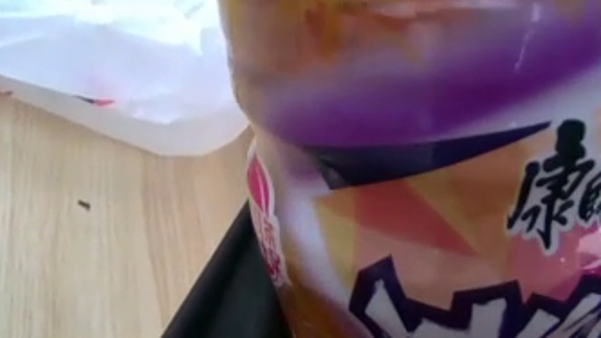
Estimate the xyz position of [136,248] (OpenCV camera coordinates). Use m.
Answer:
(-0.083, 0.041, 0.311)

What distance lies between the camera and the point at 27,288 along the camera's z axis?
9.54 inches

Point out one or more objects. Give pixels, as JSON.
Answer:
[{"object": "tea bottle", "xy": [482, 143]}]

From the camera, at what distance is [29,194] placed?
26.7 centimetres

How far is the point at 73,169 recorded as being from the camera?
29.8 centimetres

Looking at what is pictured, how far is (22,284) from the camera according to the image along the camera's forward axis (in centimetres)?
24.1

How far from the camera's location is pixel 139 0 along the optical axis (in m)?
0.288

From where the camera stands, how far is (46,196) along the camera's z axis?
0.275 meters

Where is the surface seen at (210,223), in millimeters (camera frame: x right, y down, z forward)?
(-56, 35, 381)

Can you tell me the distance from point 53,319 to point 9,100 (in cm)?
10.2

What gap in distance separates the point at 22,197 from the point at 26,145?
1.11 inches

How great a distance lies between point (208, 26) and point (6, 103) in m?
0.098

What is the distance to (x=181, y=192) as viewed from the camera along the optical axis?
0.370 m

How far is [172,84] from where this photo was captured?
0.283m
